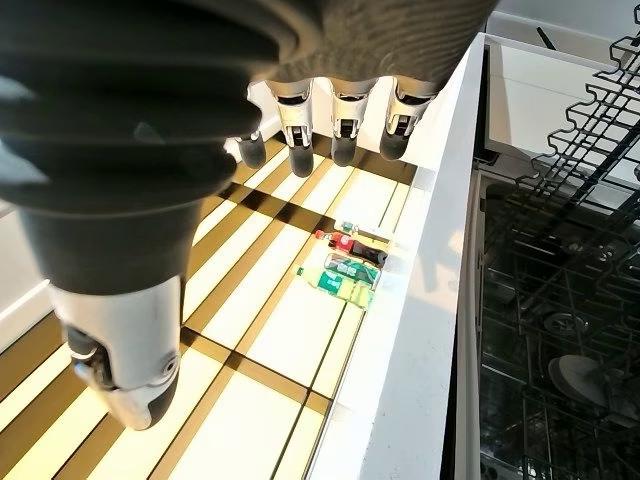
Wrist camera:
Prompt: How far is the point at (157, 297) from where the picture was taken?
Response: 69 millimeters

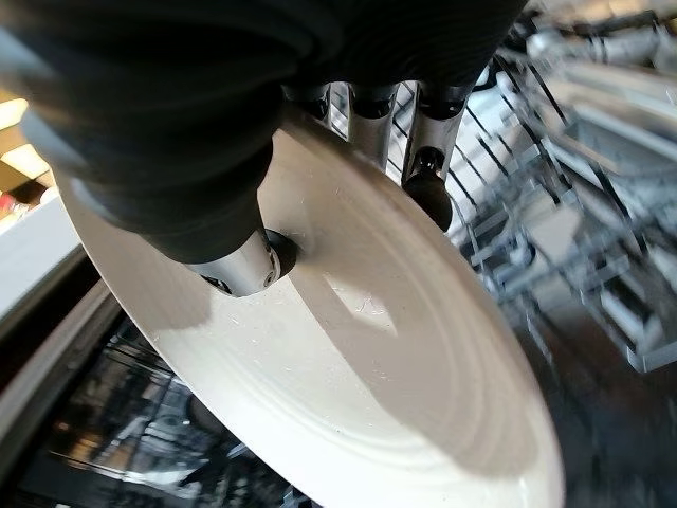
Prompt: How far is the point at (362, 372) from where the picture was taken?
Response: 162 millimeters

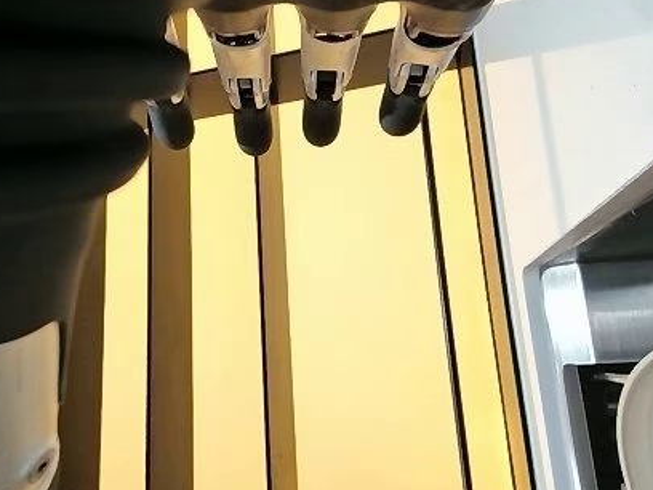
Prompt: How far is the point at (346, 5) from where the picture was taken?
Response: 100 millimeters

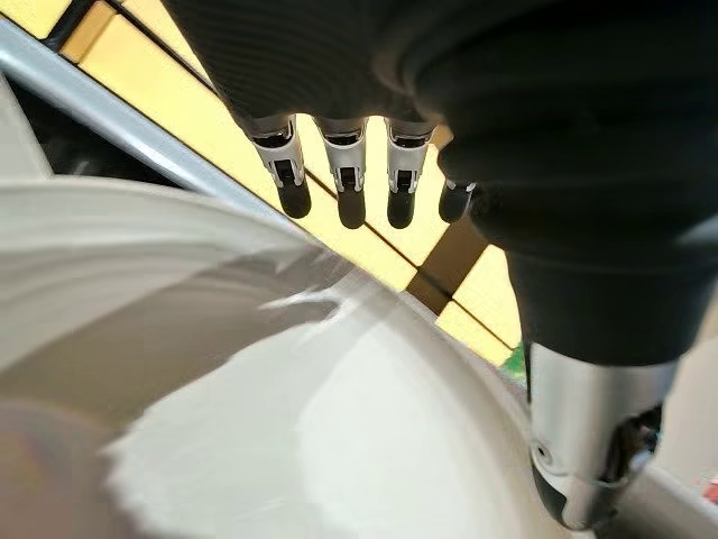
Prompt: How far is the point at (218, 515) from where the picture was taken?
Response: 113 millimeters

